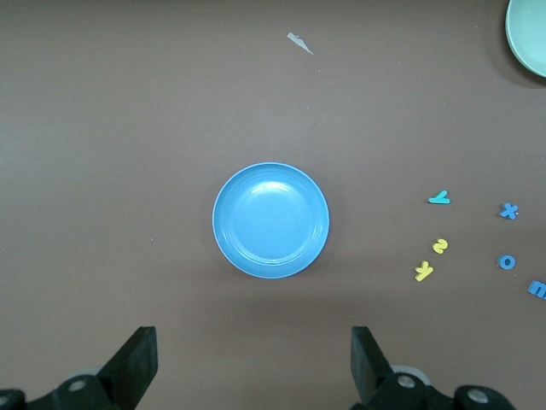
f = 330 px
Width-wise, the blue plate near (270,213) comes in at 19.6 centimeters.
